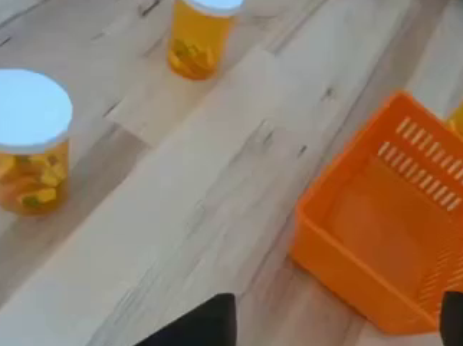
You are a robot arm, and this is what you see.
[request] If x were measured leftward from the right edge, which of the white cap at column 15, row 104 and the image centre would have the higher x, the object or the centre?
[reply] The object
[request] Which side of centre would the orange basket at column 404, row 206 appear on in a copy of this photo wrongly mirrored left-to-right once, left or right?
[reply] Left
